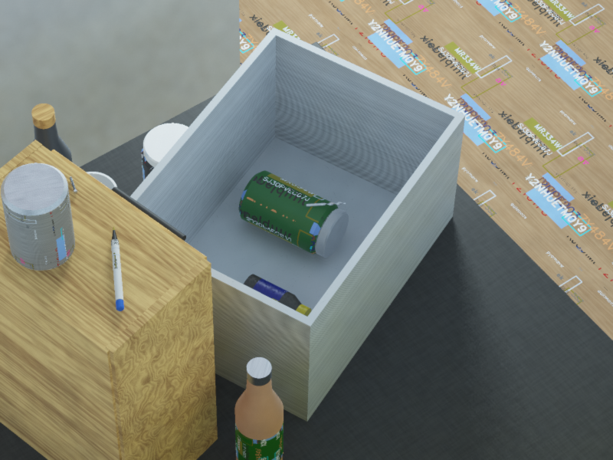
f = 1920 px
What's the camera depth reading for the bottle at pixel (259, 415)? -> 2.34 m
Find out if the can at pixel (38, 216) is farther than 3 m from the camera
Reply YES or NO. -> NO
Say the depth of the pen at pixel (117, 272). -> 2.17 m
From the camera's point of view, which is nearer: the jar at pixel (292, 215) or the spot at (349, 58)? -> the jar at pixel (292, 215)
